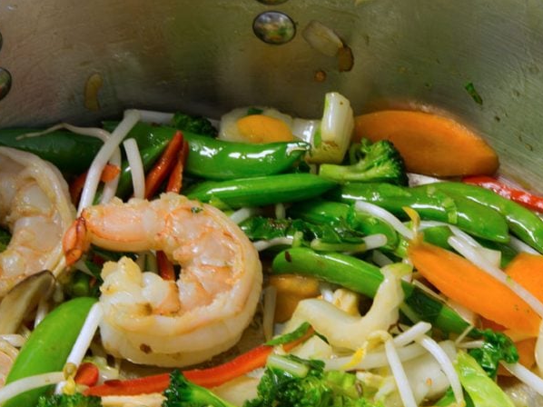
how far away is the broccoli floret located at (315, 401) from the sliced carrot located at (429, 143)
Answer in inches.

5.7 inches

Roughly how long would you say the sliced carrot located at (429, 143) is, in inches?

2.4 inches

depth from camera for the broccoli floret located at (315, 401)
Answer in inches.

19.6 inches

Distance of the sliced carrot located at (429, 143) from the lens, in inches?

23.7 inches

